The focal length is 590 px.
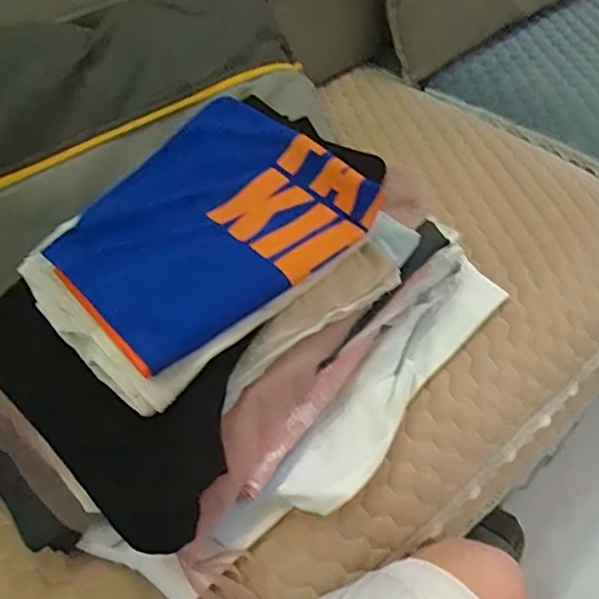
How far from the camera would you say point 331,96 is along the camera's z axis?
3.358ft

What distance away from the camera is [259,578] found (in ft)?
1.663

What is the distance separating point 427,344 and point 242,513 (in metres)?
0.260

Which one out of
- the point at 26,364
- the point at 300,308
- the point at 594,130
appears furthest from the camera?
the point at 594,130

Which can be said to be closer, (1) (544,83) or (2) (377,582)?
(2) (377,582)

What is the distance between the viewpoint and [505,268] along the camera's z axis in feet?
2.339

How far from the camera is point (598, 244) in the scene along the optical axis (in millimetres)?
748

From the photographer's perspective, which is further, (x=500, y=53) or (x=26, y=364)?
(x=500, y=53)

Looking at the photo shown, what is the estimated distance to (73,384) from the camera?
0.612m

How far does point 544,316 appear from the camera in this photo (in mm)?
680

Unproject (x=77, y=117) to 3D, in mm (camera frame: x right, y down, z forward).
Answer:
(-277, -227, 753)

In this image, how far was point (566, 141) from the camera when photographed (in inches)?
37.69

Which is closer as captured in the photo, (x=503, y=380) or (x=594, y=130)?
(x=503, y=380)

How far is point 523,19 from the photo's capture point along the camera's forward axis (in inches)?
43.93

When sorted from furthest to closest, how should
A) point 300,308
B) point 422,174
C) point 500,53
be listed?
point 500,53
point 422,174
point 300,308

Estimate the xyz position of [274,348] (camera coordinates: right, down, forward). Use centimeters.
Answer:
(-2.1, 4.1, 49.8)

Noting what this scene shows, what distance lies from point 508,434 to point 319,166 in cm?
34.4

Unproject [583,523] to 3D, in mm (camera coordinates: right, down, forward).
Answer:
(478, 377, 987)

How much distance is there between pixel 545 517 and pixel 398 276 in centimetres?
68.4

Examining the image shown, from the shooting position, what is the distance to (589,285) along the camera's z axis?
2.337 ft

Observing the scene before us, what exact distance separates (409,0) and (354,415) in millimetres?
765

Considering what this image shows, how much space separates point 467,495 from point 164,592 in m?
0.310

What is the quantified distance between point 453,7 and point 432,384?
72.4 centimetres
